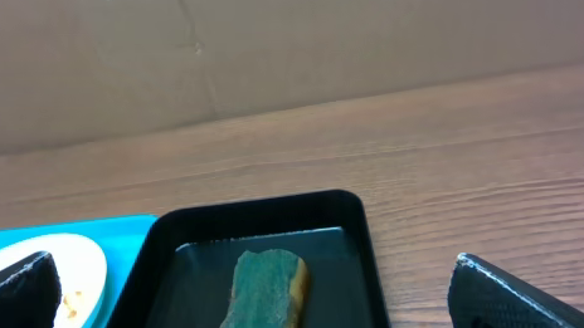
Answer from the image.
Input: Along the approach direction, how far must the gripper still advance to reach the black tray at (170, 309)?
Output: 160 millimetres
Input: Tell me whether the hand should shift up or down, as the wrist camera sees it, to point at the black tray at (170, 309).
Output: down
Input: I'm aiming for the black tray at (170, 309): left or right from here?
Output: left
